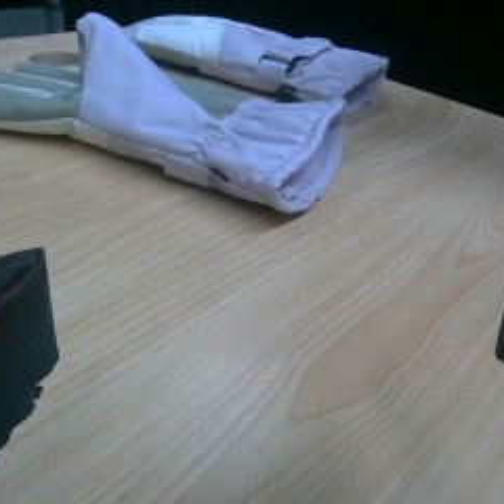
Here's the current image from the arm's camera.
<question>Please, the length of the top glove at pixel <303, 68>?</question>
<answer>close to 235 millimeters</answer>
